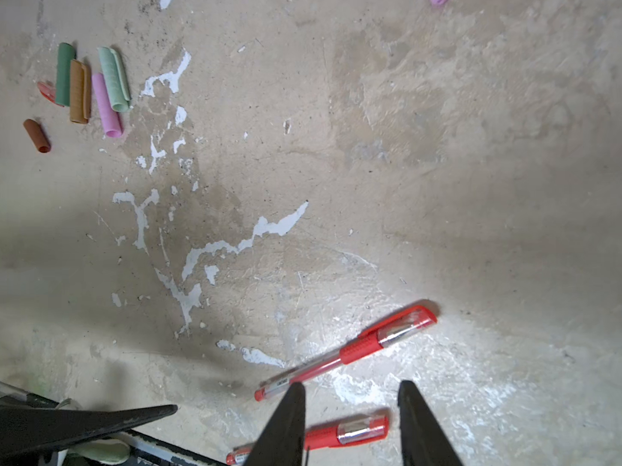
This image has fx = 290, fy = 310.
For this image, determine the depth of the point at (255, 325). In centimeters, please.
23.2 cm.

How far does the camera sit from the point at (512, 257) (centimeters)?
13.9 cm.

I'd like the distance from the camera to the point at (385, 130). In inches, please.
6.7 in.

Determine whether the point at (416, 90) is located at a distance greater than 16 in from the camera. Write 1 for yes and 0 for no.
0

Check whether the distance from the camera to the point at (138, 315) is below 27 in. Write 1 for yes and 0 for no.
1

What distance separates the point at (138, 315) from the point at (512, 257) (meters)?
0.326 m.

